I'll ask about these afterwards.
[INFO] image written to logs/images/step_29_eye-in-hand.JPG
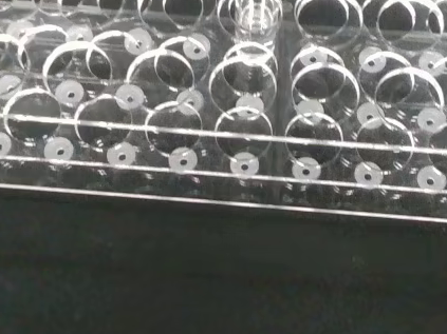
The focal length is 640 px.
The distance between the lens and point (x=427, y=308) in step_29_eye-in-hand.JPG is 23.3 cm.
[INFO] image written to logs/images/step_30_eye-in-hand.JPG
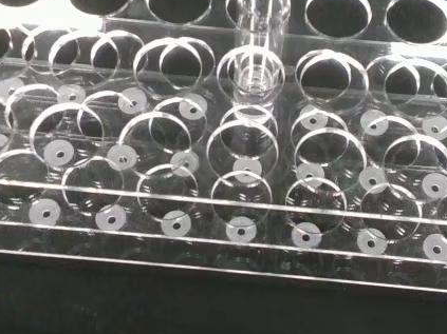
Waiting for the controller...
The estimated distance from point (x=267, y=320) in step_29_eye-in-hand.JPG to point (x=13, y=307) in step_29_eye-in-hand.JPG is 9.3 cm.
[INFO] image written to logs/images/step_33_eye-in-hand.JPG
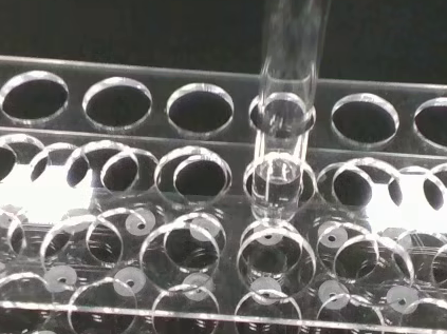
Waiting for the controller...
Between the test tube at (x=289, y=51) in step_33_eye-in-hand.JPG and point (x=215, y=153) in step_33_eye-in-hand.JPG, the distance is 3.7 cm.
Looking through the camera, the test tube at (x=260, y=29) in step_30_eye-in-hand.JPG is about 19.2 cm away.
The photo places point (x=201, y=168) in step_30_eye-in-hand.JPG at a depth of 20.8 cm.
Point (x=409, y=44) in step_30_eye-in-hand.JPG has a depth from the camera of 19.1 cm.
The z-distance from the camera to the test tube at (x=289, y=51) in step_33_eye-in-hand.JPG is 16.7 cm.
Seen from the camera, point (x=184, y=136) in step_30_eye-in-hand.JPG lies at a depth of 20.9 cm.
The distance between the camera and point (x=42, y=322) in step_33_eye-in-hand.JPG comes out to 21.5 cm.
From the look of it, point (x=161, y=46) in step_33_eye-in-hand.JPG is 29.9 cm from the camera.
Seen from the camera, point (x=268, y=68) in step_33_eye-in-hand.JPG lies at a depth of 17.6 cm.
